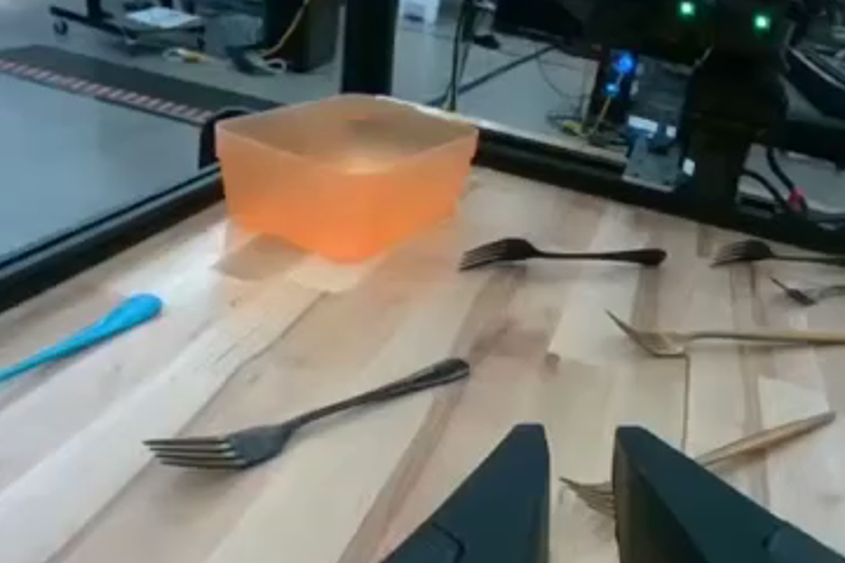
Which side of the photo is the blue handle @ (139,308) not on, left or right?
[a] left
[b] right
b
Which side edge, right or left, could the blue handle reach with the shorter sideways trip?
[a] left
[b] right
a
